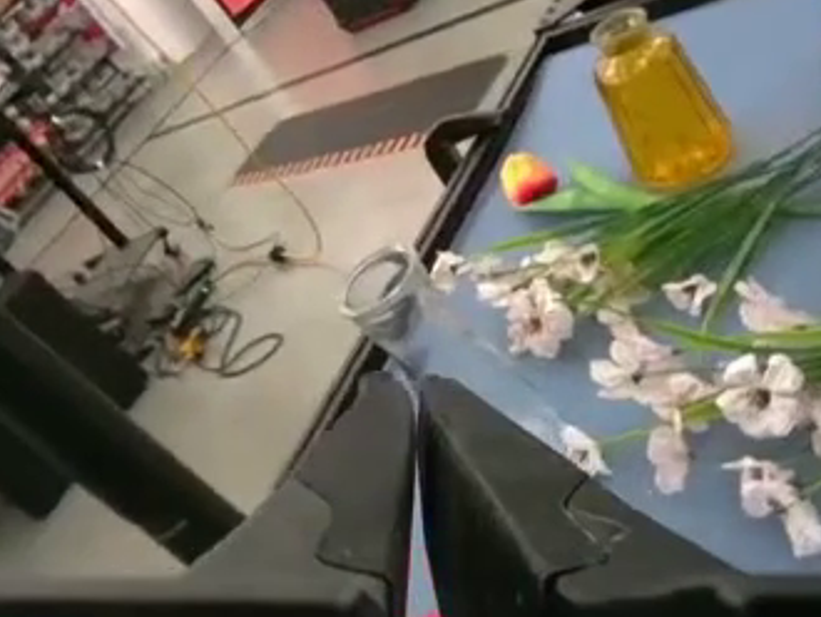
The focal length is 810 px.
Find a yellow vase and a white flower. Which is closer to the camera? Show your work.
Yellow vase: at (667, 115), depth ≈ 49.6 cm
White flower: at (762, 396), depth ≈ 33.5 cm
Depths: 33.5 < 49.6
Closer: white flower
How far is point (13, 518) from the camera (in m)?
2.682
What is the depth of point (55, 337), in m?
2.631
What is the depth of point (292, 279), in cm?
276.6
